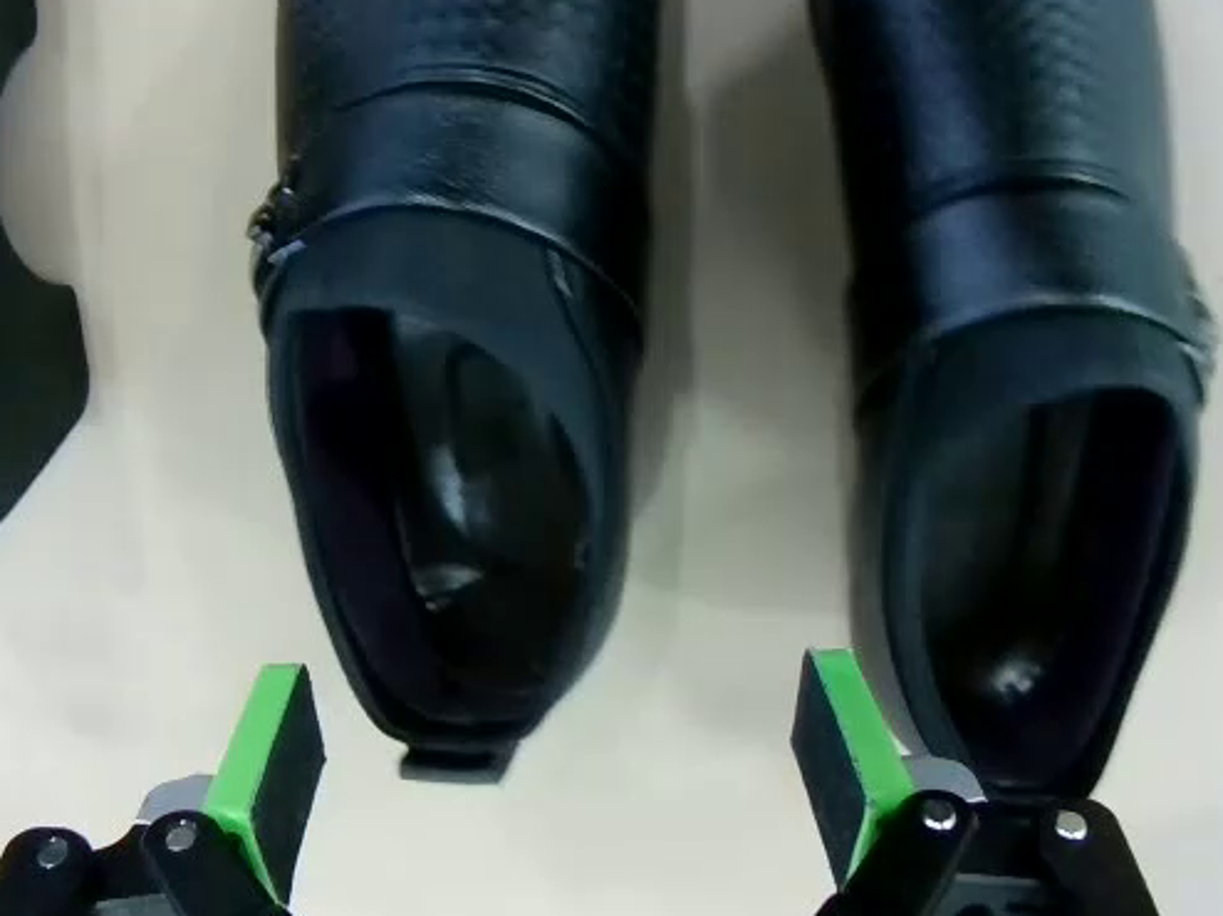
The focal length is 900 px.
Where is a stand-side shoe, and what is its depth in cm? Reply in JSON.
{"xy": [459, 305], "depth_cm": 13.6}
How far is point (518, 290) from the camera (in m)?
0.140
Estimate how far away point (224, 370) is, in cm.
26.2
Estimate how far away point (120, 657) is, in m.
0.327
